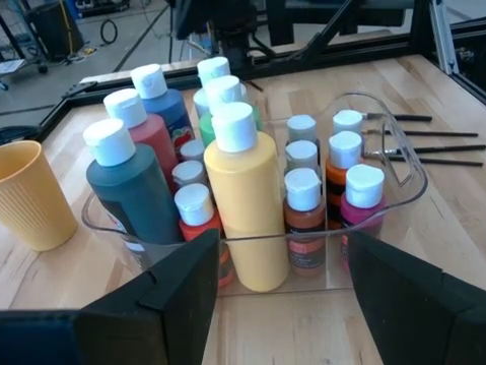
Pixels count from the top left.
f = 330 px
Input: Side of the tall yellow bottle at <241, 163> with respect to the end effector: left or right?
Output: left
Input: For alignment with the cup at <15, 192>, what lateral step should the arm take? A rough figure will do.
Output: left 238 mm
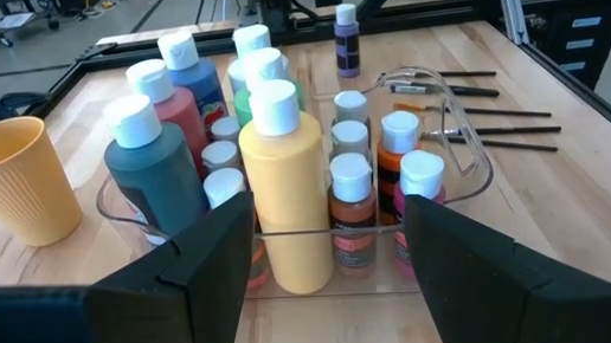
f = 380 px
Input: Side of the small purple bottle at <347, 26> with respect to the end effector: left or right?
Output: right
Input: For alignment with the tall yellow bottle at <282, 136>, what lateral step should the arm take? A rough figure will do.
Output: left 17 mm
